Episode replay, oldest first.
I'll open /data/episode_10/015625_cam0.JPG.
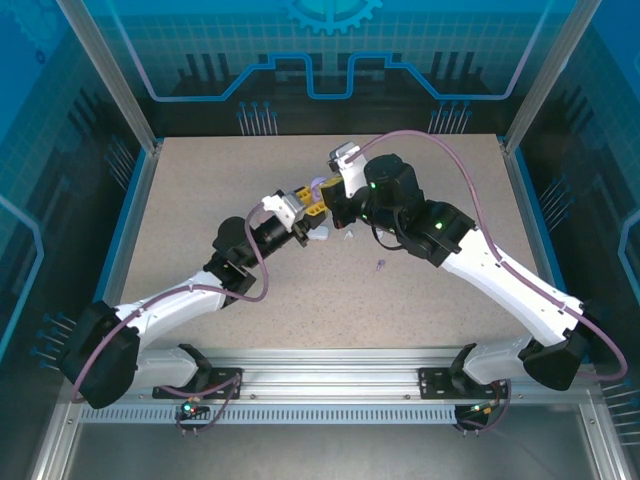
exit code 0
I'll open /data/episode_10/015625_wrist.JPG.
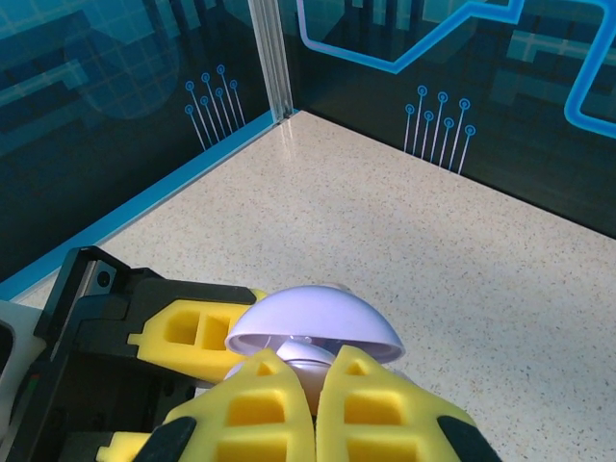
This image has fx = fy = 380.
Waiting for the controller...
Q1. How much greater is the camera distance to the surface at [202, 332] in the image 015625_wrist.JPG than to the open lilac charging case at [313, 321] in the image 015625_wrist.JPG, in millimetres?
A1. 21 millimetres more distance.

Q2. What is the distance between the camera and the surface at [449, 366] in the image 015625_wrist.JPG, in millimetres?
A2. About 439 millimetres.

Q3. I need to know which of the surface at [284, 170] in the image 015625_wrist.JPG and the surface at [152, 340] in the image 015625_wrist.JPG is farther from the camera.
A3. The surface at [284, 170] in the image 015625_wrist.JPG is more distant.

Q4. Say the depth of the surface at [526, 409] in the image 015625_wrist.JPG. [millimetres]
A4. Looks like 401 millimetres.

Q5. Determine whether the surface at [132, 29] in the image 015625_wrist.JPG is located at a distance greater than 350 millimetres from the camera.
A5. yes

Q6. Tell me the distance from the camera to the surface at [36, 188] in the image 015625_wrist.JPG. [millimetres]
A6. About 587 millimetres.

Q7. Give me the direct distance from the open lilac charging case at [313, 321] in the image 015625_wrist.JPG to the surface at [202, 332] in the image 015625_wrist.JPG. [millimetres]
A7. It comes to 40 millimetres.

